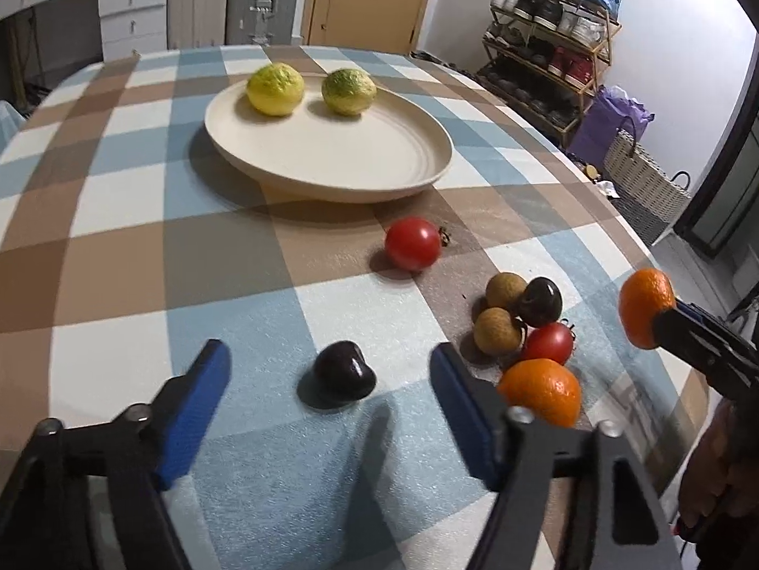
**If a vertical line is drawn on the image halfway between the dark plum located at x=344, y=370 and the orange located at x=541, y=390, is the orange located at x=541, y=390 to its right or left?**
right

**A curtain drawn sideways across the camera's view hides the red tomato located at x=413, y=243 sooner than the orange located at x=541, y=390. Was it drawn from the right or left?**
left

**With a gradient filter shading the lower part of the frame, which of the red tomato located at x=413, y=243 or the orange located at x=541, y=390 receives heavier shading?**
the orange

